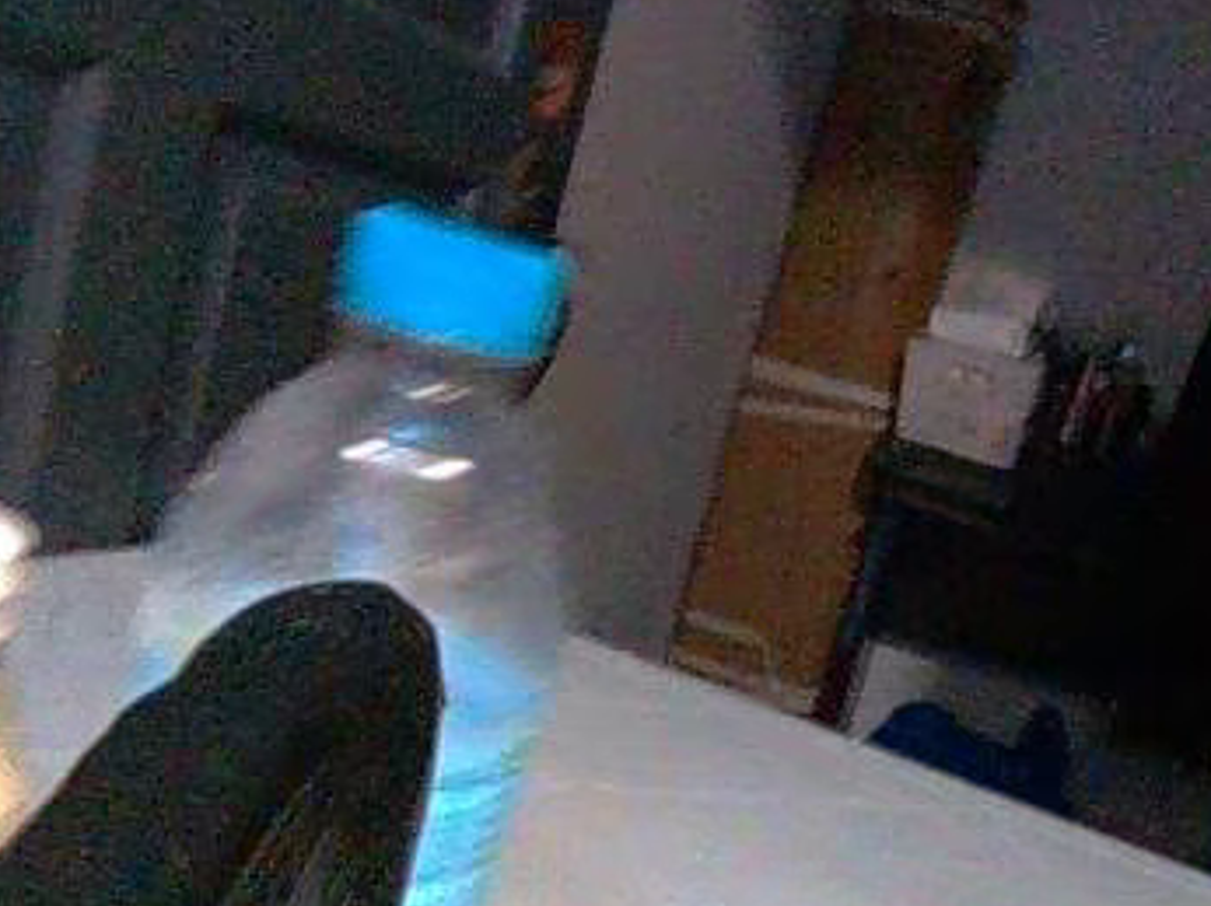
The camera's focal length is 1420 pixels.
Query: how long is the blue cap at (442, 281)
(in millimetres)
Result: Approximately 35 millimetres.
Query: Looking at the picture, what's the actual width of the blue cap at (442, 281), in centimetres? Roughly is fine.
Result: Approximately 2 centimetres.
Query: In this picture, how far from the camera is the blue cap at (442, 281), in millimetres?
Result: Approximately 220 millimetres.
